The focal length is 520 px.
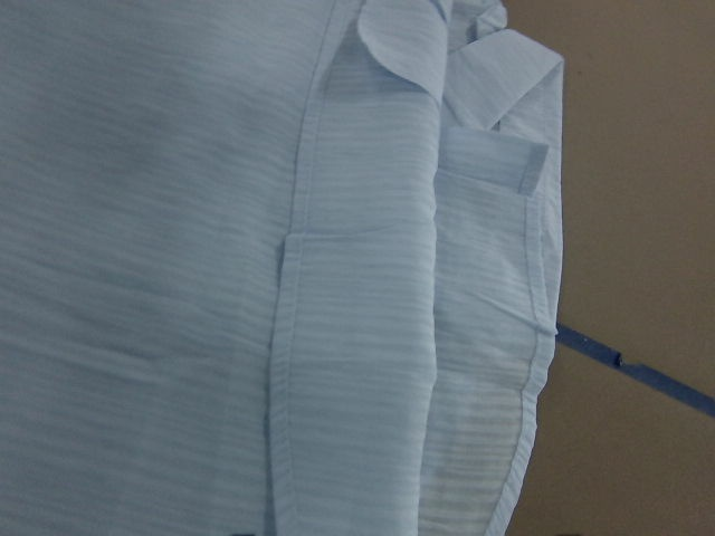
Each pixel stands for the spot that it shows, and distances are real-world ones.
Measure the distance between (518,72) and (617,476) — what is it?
0.235m

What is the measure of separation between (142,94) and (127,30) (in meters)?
0.038

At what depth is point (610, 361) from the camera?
0.259 m

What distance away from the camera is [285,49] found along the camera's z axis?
0.277 meters

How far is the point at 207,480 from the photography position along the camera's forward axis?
0.187 metres

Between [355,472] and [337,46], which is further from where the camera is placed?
[337,46]

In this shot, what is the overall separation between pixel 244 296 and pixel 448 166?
0.423ft

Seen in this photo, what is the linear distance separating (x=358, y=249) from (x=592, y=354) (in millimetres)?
130

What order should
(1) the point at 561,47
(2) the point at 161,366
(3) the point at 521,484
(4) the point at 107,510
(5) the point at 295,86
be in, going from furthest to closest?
(1) the point at 561,47, (5) the point at 295,86, (3) the point at 521,484, (2) the point at 161,366, (4) the point at 107,510

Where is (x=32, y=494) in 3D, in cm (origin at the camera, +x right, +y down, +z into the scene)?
(-10.8, 7.6, 17.1)

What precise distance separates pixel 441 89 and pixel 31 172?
20.5 cm

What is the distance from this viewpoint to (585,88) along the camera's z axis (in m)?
0.336

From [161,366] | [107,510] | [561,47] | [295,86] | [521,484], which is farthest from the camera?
[561,47]

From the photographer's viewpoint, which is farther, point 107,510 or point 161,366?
point 161,366

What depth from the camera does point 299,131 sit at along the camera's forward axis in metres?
0.256

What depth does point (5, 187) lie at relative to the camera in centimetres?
20.4

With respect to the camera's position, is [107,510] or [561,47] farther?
[561,47]

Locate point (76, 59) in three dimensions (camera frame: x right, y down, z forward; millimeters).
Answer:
(-129, -95, 236)

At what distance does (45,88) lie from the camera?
8.93 inches

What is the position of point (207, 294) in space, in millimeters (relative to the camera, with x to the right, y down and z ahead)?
(-62, 11, 212)

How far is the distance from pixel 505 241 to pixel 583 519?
0.432ft

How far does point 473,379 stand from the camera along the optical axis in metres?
0.231

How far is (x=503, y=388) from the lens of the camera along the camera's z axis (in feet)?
0.764
